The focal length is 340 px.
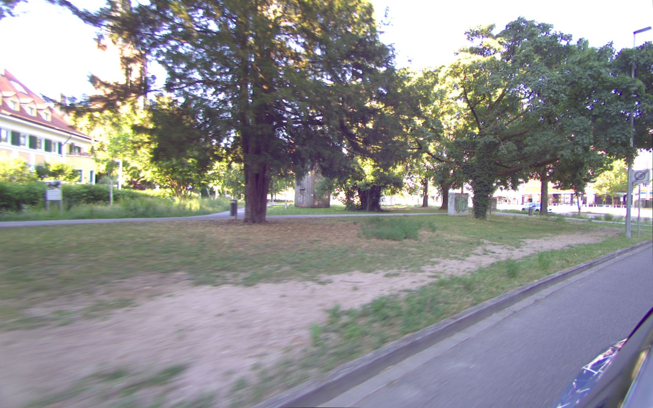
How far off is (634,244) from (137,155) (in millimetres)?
17386

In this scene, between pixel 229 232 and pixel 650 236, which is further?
pixel 650 236

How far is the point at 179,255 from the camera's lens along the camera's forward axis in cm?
686

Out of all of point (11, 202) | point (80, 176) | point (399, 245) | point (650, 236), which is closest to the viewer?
point (399, 245)

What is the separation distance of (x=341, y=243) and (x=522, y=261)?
4249 millimetres

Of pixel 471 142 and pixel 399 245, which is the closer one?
pixel 399 245

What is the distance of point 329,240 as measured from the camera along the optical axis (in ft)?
30.7

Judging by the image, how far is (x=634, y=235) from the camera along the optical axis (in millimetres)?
14376

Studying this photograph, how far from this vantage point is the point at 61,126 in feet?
132

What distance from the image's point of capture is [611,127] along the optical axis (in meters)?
13.8

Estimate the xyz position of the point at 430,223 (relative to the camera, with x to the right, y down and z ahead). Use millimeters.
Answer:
(4563, 950, 14255)

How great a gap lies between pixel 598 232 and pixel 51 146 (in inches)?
1981

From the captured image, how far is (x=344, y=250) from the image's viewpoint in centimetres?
810

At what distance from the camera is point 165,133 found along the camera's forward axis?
8.23 metres

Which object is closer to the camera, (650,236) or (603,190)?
(650,236)

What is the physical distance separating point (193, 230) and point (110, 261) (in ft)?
13.5

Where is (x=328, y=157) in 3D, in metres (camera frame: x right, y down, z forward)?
(0.19, -1.20, 9.87)

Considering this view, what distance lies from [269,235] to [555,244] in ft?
29.8

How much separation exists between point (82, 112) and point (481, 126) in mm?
18883

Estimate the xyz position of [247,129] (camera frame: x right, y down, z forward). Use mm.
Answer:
(-2527, -2299, 11399)

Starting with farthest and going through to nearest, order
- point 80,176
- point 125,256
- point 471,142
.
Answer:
point 80,176 → point 471,142 → point 125,256

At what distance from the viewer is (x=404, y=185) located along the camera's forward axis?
1227 inches

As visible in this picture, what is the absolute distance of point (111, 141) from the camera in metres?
22.1
